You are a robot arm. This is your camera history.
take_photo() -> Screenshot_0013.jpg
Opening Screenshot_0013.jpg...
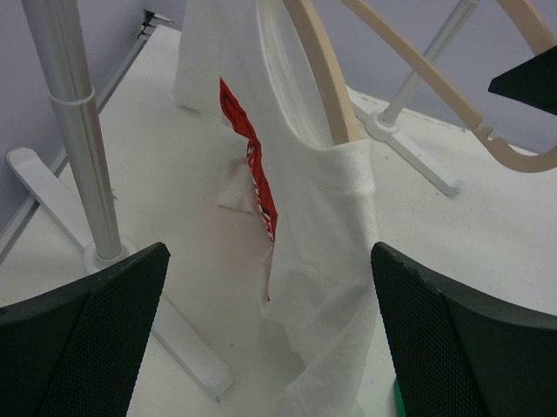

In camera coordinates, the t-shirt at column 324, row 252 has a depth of 18.7 centimeters.
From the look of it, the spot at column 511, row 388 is 6.3 centimeters from the camera.
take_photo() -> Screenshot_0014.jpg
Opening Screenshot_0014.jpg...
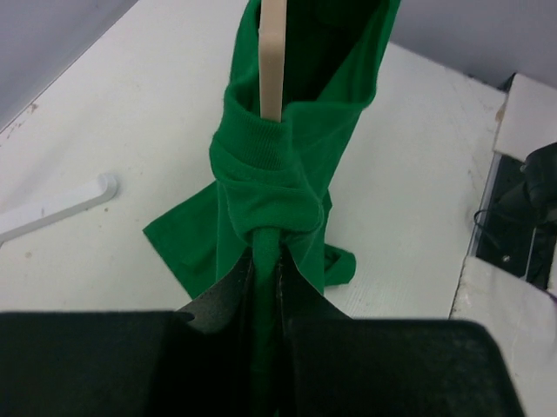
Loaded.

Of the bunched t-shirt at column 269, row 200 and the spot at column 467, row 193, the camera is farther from the spot at column 467, row 193.
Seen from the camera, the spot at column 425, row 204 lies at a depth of 52.5 centimeters.
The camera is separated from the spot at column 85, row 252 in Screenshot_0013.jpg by 37.3 centimeters.
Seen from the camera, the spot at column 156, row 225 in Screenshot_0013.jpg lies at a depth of 43.3 centimeters.
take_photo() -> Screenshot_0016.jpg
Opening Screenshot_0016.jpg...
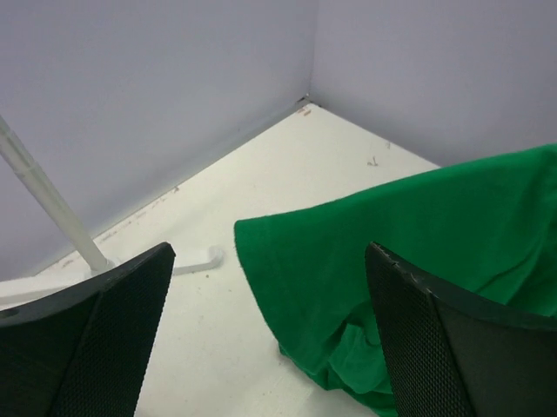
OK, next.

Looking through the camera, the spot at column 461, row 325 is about 7.1 centimeters away.
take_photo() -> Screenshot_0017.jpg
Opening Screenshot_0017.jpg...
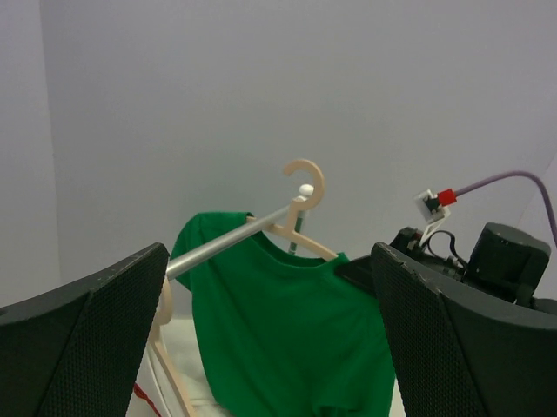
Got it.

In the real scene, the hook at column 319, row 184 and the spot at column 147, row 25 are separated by 43.8 centimeters, point to point.
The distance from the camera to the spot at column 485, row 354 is 6.9 centimeters.
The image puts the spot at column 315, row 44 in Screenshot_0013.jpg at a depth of 18.0 centimeters.
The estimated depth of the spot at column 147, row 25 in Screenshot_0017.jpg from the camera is 61.1 centimeters.
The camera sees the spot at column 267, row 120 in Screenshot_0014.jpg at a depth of 11.3 centimeters.
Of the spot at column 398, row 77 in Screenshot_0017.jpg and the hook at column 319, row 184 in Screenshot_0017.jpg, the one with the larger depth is the spot at column 398, row 77 in Screenshot_0017.jpg.
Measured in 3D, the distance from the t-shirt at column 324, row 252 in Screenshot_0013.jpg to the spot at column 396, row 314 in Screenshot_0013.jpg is 7.3 centimeters.
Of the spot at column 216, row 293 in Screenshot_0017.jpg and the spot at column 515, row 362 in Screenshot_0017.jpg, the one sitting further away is the spot at column 216, row 293 in Screenshot_0017.jpg.
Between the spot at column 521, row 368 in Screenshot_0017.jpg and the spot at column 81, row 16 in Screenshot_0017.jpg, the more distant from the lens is the spot at column 81, row 16 in Screenshot_0017.jpg.
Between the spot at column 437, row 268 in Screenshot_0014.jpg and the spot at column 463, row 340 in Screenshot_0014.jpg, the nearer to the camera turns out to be the spot at column 463, row 340 in Screenshot_0014.jpg.
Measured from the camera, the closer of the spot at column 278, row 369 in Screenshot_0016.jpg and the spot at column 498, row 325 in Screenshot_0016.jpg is the spot at column 498, row 325 in Screenshot_0016.jpg.
